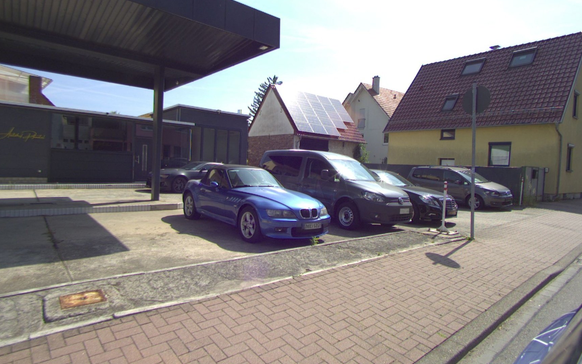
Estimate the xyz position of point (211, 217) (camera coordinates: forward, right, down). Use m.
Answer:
(5.49, -1.33, 0.57)

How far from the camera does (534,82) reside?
18844 mm

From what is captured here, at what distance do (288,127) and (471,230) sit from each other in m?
17.8

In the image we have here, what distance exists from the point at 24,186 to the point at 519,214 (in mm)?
17555

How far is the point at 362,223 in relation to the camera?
22.3ft

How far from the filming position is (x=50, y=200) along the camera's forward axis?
9.24 meters

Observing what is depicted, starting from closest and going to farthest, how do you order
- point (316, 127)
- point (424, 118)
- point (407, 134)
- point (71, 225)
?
point (71, 225), point (424, 118), point (407, 134), point (316, 127)

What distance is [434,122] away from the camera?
20.6 meters

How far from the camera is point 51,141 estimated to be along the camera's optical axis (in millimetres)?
15405

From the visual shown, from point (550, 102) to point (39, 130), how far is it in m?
24.4

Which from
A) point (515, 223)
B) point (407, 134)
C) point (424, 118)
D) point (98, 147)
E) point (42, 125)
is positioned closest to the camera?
point (515, 223)

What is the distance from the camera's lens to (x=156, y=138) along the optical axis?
18.2 metres

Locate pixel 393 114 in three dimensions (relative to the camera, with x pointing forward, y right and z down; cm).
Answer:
(2342, 706, -446)

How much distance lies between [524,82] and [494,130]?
3474mm

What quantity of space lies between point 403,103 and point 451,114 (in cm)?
363

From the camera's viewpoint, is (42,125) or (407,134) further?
(407,134)

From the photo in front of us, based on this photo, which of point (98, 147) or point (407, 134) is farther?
point (407, 134)

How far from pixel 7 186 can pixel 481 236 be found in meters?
14.8

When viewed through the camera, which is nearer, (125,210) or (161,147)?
(125,210)

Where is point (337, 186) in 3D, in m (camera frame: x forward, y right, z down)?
(7.13, 0.97, 0.08)

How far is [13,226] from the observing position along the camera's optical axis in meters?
5.90

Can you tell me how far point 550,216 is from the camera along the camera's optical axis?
37.6 feet

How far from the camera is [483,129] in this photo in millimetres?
18867
